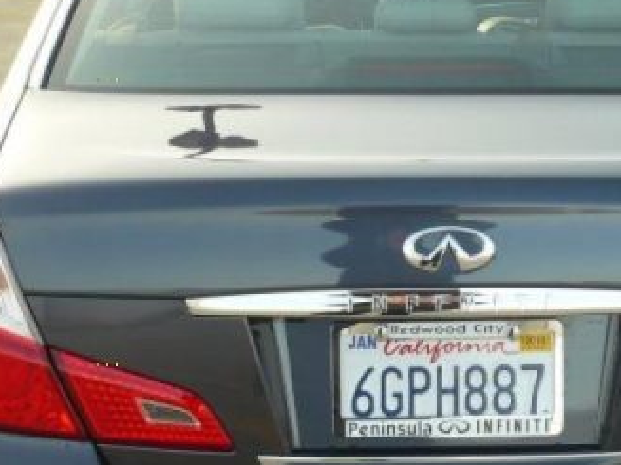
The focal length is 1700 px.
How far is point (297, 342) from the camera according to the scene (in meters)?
2.39

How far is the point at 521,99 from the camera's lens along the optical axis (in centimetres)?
283

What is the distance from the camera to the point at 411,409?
7.88 feet

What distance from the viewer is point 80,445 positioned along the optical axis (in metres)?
2.46

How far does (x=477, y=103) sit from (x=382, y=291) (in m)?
0.57

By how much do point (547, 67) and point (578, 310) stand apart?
813 mm

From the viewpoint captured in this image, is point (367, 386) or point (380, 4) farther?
point (380, 4)

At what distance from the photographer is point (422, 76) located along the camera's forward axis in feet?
9.80

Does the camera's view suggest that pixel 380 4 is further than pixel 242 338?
Yes

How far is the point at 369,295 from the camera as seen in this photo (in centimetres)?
235

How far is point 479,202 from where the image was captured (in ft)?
7.78

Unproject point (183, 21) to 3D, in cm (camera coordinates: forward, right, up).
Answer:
(327, -24, 40)

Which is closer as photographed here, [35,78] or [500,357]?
[500,357]

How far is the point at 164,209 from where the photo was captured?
242 centimetres

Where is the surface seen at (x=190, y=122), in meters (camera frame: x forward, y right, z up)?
(2.77, -0.19, 0.18)

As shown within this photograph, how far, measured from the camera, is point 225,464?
244 cm

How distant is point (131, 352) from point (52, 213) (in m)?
0.23

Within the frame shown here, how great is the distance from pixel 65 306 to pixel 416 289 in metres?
0.50

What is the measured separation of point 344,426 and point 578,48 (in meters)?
1.05

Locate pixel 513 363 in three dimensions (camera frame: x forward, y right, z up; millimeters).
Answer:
(2363, 284, -184)

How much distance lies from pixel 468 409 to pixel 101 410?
1.72 ft
